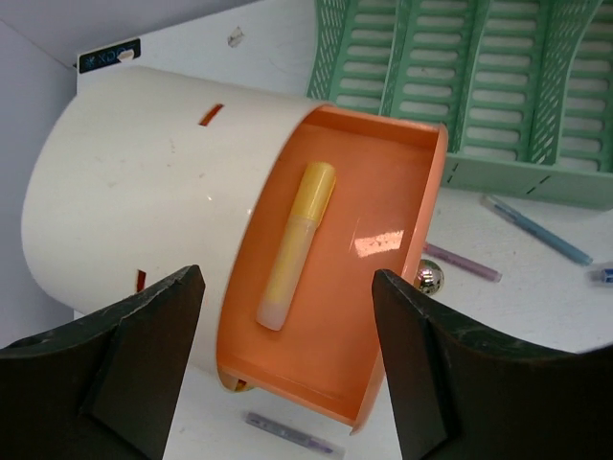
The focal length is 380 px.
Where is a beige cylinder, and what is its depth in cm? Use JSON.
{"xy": [144, 182], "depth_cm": 22.3}
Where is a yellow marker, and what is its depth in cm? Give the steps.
Location: (298, 244)
Edges: (266, 326), (324, 163)
Span in the image = √((324 - 266)² + (326 - 163)²) = 173 px
True span ≈ 11.7 cm
Depth = focal length × true span / span in the image = 380 × 11.7 / 173 = 25.7 cm
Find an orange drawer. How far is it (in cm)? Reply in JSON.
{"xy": [360, 315], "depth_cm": 24.3}
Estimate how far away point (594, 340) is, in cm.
37.0
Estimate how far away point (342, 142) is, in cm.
27.5
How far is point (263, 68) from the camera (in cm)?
51.3
